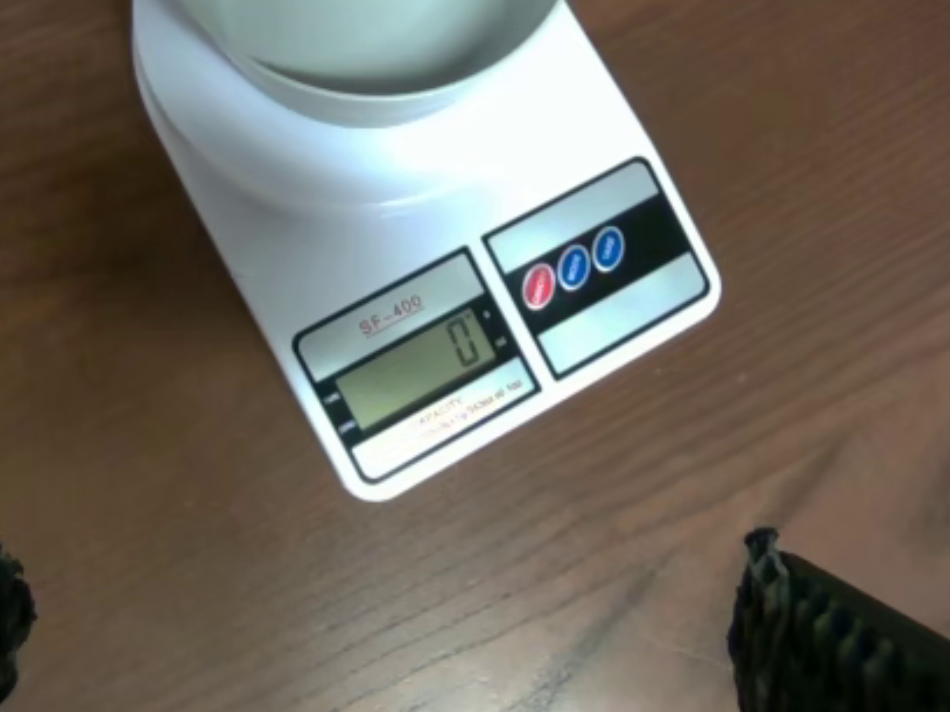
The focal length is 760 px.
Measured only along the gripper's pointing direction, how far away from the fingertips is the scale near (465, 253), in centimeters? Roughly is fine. Roughly 17 cm ahead of the tips.
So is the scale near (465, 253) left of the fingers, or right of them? That's right.
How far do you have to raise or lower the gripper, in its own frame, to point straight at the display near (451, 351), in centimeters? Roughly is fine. Move the gripper 5 cm down.
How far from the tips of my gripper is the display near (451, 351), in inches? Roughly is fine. The gap is 6 in.
